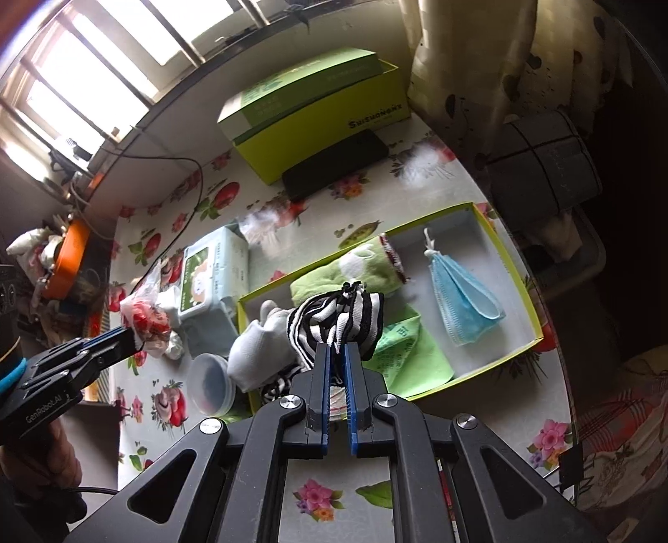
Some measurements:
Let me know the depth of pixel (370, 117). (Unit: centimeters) 34.1 cm
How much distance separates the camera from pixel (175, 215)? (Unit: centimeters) 50.8 cm
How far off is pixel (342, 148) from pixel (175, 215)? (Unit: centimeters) 41.8 cm
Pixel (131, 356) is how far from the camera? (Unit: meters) 0.404 m
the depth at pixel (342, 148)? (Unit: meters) 0.358 m
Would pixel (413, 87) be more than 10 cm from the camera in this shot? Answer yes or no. Yes
